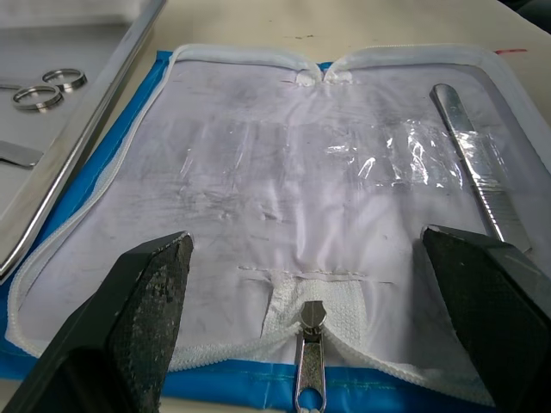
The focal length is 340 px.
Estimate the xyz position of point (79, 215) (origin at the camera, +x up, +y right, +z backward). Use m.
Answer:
(-0.003, -0.064, -0.108)

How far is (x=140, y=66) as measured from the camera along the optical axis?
20.2 cm

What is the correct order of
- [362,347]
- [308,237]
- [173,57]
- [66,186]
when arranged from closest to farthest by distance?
[362,347] → [308,237] → [66,186] → [173,57]

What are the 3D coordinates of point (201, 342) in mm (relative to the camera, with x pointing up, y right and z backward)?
(-33, -18, -81)

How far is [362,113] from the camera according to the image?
0.142 m

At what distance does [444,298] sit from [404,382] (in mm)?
25

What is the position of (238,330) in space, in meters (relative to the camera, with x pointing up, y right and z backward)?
(-0.030, -0.009, -0.081)

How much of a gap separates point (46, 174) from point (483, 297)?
0.146 m

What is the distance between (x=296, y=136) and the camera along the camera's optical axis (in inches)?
5.20

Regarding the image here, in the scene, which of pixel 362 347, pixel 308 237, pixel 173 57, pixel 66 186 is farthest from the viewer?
pixel 173 57

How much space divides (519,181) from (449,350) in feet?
0.216

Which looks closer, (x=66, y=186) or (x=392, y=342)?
(x=392, y=342)

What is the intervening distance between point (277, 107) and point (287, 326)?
9.8cm

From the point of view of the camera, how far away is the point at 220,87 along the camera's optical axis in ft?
0.530

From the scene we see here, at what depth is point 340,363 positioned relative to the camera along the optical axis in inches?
3.04

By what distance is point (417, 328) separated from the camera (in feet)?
0.274

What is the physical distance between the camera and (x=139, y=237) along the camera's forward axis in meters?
0.102

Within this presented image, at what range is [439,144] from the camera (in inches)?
4.95

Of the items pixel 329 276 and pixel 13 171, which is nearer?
pixel 329 276

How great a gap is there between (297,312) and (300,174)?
5.0 centimetres

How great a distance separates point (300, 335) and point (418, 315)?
0.102ft

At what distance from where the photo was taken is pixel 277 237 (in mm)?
100
